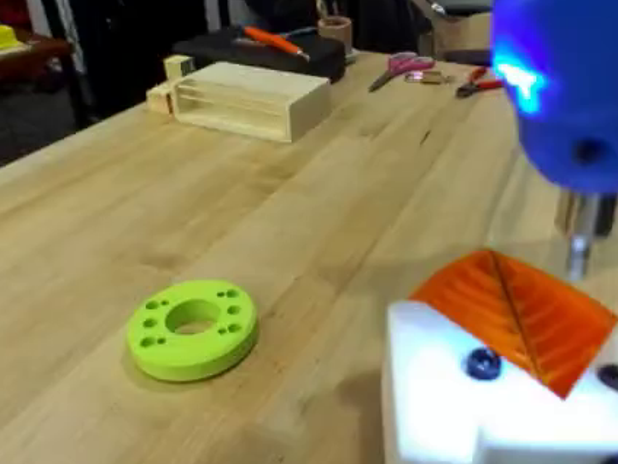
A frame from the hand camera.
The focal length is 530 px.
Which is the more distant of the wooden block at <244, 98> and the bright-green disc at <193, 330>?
My answer is the wooden block.
